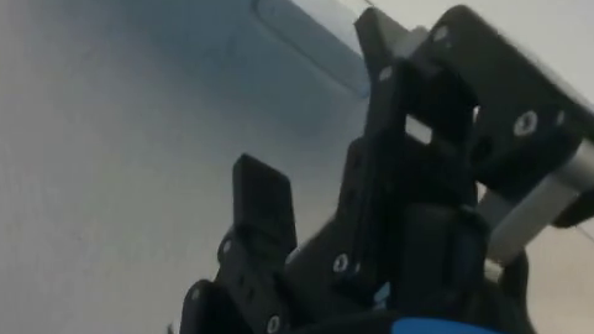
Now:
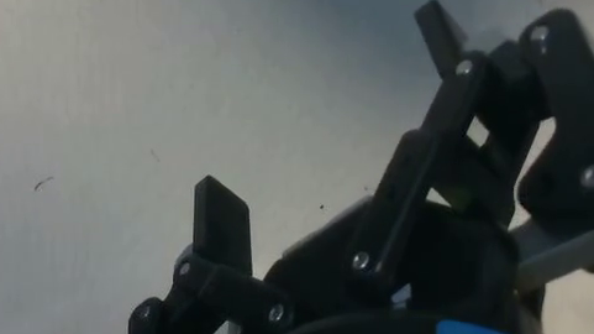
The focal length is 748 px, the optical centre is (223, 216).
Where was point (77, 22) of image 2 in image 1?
out of view
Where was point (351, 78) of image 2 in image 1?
[252, 151]
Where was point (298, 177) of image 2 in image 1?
[214, 245]
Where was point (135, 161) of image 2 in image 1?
[58, 244]
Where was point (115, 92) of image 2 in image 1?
[32, 182]
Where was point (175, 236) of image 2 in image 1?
[105, 309]
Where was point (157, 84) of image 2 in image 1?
[71, 172]
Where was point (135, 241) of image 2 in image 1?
[66, 317]
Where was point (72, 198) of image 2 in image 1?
[2, 283]
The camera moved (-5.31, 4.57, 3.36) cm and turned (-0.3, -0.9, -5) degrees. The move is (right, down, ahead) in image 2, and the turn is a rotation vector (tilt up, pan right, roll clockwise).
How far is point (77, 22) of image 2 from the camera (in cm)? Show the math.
In image 1: out of view, so can't triangulate
Estimated depth ~ 49.7 cm
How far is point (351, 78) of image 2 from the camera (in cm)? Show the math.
In image 1: (252, 151)
Lens distortion: small
Without the rotation = (252, 151) rotated by (0.3, 0.9, 5) degrees = (270, 150)
Disparity in x = 270 - 351 = -81 px
Pixels from centre = 270 - 223 = 47 px
Depth = (focal length * move right - pixels from centre * move ahead) / disparity = (748 * (-5.31) - 47 * 3.36) / (-81) = (-3971.88 - 157.92) / (-81) = -4129.8 / (-81) = 51.0 cm
